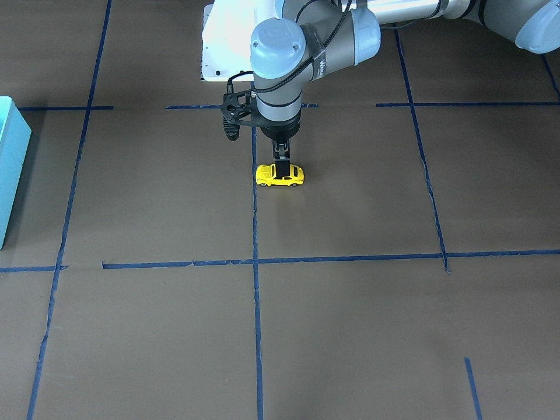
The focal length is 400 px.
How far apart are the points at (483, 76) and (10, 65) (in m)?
1.216
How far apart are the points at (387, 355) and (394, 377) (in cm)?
3.9
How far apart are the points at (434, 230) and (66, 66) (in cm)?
98.0
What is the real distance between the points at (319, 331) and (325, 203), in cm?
27.5
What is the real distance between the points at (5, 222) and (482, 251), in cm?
100.5
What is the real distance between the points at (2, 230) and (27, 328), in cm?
21.1
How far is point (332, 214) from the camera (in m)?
0.884
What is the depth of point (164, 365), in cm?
74.8
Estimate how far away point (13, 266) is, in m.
0.808
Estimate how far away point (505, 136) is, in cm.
99.8
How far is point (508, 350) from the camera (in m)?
0.784
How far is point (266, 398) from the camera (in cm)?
72.7
